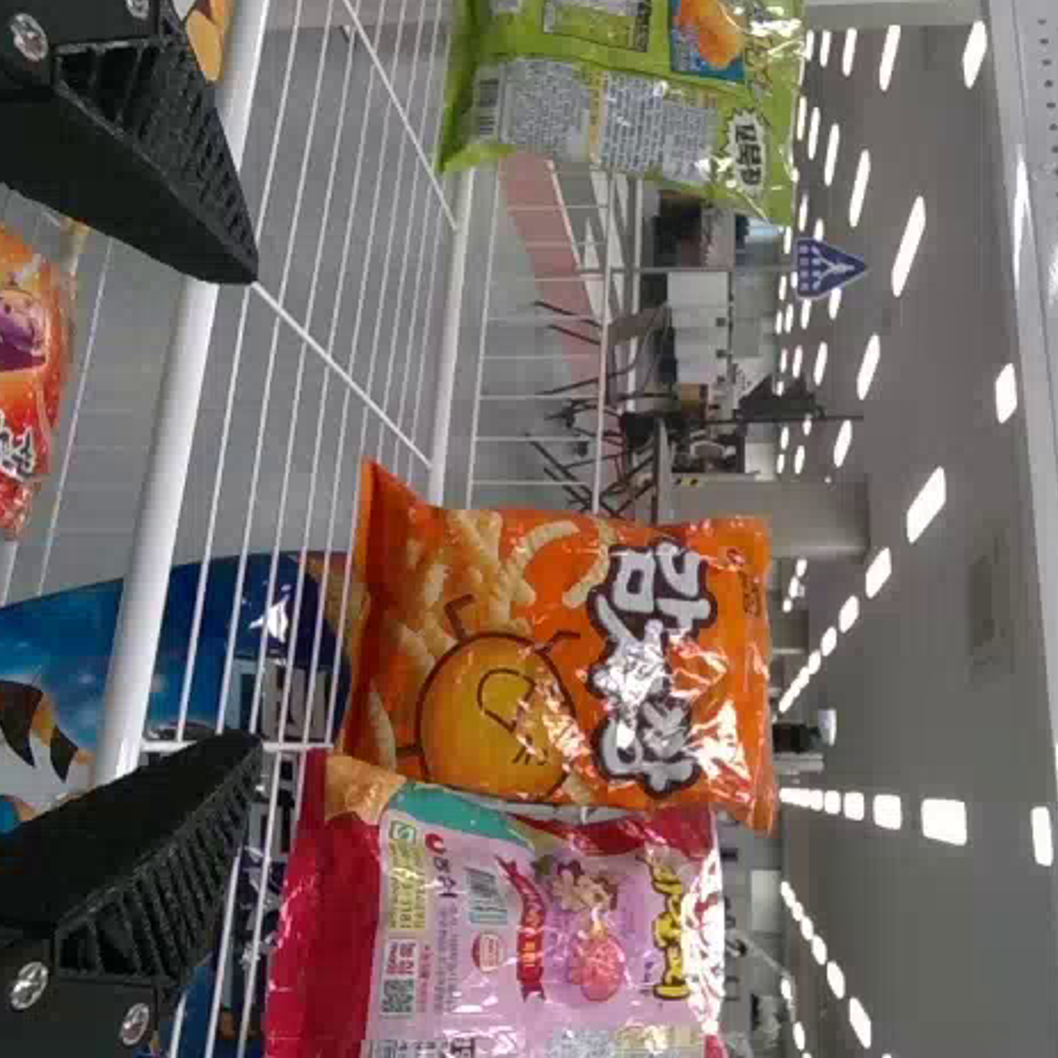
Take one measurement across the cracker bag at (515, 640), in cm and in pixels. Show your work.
True span ~ 21.0 cm
Endpoints: (365, 622), (766, 670)
Span in the image = sqrt((766 - 365)**2 + (670 - 622)**2) = 404 px
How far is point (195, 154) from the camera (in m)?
0.14
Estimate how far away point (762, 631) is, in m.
0.49
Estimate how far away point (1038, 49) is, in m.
0.57
